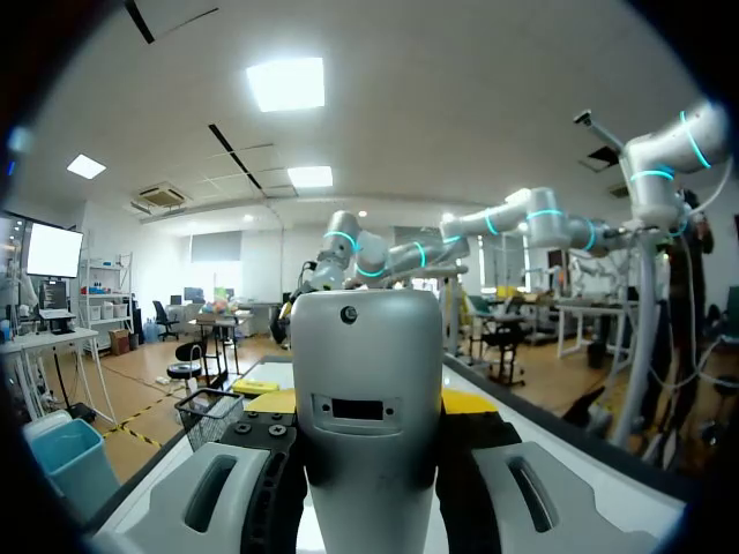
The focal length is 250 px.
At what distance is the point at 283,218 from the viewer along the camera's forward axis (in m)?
4.607

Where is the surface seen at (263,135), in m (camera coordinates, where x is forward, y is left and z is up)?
(2.027, 1.175, 1.582)

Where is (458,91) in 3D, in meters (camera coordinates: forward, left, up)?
(1.495, -0.706, 1.642)

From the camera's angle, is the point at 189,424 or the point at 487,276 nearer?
the point at 189,424

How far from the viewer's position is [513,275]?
4.585 m

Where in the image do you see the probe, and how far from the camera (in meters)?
(367, 392), 0.068 meters

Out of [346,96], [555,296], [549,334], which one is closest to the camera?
[346,96]

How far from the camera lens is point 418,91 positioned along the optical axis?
1.563 m

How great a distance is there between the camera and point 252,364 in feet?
9.615

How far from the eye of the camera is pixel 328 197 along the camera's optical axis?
390.2 centimetres

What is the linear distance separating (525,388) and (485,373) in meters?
0.466

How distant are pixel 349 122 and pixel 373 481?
102.67 inches

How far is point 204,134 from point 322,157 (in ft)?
4.898

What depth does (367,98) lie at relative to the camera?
1.674m

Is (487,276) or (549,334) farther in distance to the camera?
(487,276)

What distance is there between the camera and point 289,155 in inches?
99.93

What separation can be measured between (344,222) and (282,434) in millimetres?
712

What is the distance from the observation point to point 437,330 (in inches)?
3.00
